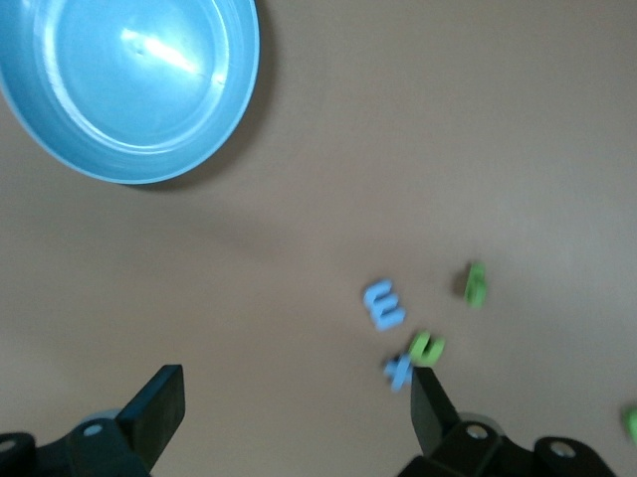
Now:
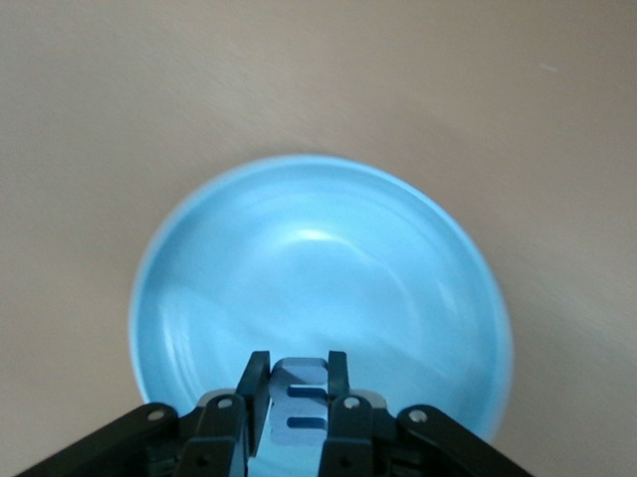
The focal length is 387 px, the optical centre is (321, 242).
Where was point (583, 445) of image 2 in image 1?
[336, 103]
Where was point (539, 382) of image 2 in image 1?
[299, 59]
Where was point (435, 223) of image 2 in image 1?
out of view
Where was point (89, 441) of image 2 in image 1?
on the gripper
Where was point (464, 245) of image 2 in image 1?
out of view
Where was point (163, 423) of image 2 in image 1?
on the gripper
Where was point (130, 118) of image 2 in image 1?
out of view
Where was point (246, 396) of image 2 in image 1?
on the gripper
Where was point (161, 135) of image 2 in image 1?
out of view
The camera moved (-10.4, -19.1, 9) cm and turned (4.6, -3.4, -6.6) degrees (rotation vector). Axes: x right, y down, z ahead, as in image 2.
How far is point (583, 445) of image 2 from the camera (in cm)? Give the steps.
Match in image 1: (336, 103)
Lens distortion: small
Without the rotation = (336, 103) rotated by (-4.6, 3.4, 6.6) degrees = (372, 140)
Shift in y = 140 − 445 = -305 px
Pixels from centre = 140 − 242 = -102 px
Depth = (focal length × move down − pixels from centre × move ahead) / shift = (387 × (-19.1) − (-102) × 9) / (-305) = (-7391.7 − (-918)) / (-305) = -6473.7 / (-305) = 21.2 cm
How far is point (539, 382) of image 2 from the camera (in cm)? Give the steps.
Match in image 1: (299, 59)
Lens distortion: small
Without the rotation = (299, 59) rotated by (-4.6, 3.4, 6.6) degrees = (341, 96)
Shift in y = 96 − 382 = -286 px
Pixels from centre = 96 − 242 = -146 px
Depth = (focal length × move down − pixels from centre × move ahead) / shift = (387 × (-19.1) − (-146) × 9) / (-286) = (-7391.7 − (-1314)) / (-286) = -6077.7 / (-286) = 21.3 cm
